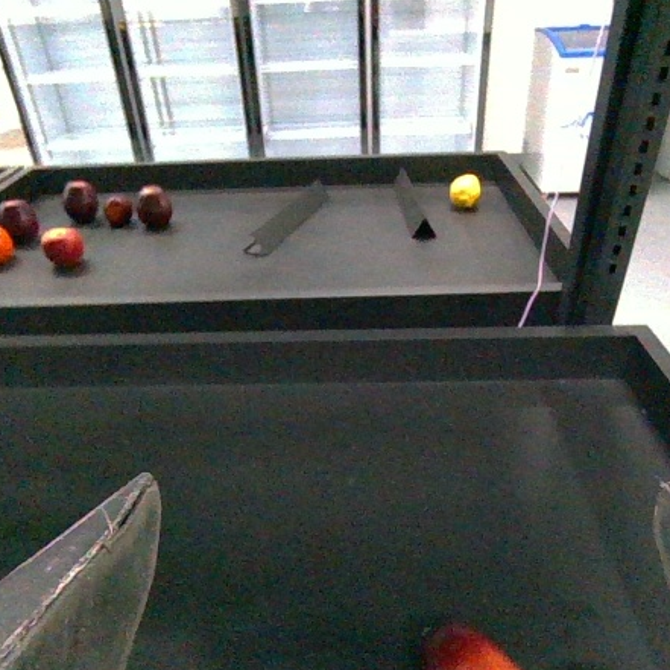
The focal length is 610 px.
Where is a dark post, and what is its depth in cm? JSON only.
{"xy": [631, 146], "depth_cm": 67.8}
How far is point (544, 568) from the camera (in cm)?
55.9
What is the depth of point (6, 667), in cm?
6.2
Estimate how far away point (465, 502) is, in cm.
63.6
